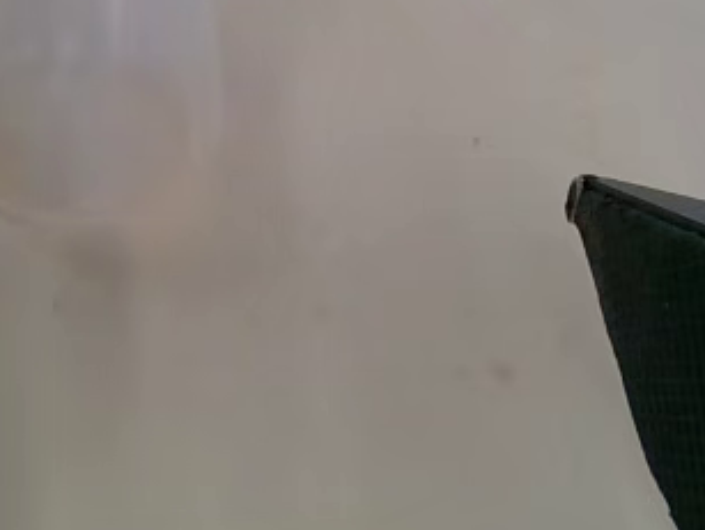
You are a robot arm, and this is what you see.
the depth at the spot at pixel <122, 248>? 268 millimetres.
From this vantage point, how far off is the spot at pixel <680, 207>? 88 millimetres.
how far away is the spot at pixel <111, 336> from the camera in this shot 244 millimetres.
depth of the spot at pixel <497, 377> 273 millimetres.
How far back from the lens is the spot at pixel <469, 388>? 266 millimetres.
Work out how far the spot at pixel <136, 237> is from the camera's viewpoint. 273 millimetres.
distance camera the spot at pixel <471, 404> 261 millimetres.
